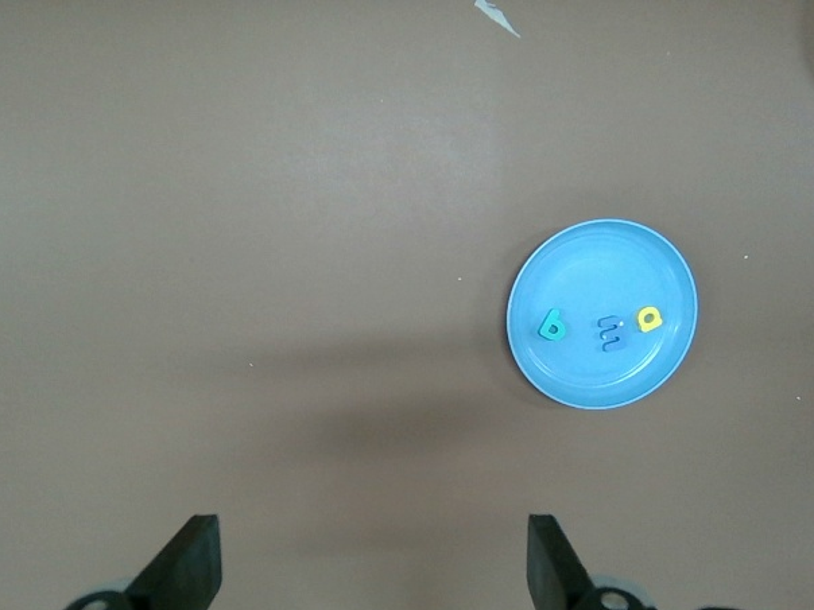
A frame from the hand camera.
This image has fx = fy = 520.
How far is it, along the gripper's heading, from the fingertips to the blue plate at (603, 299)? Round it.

I'd say 15in.

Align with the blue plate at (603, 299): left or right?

Right, judging by the image.

